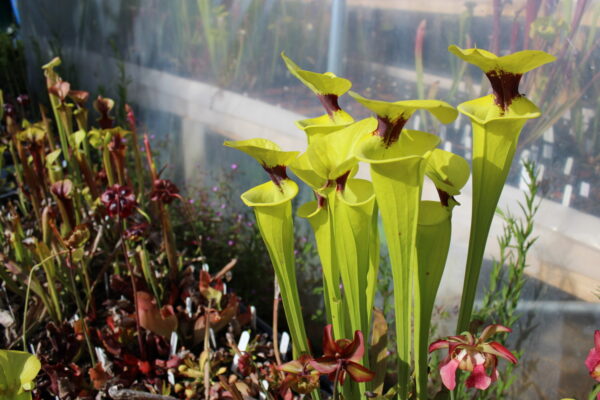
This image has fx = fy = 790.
Which is farther away in this picture, the spot at x=548, y=131 or the sarracenia flava seen at x=387, y=199?
Answer: spot at x=548, y=131
Can you tell how far the flared pitcher mouth seen at x=397, y=148 is from the camera (mm)? Leave out the unit.
Answer: 807
How far away does the small pink flower seen at x=472, y=357 sit from the point where this was shot (mm)? Leave out the unit.
Answer: 808
Tell me which of the spot at x=583, y=68 and the spot at x=378, y=163 is more distant from the lens.
Answer: spot at x=583, y=68
From the camera, how far is the spot at x=558, y=251 (mm)? Leave out the unit.
Answer: 1193
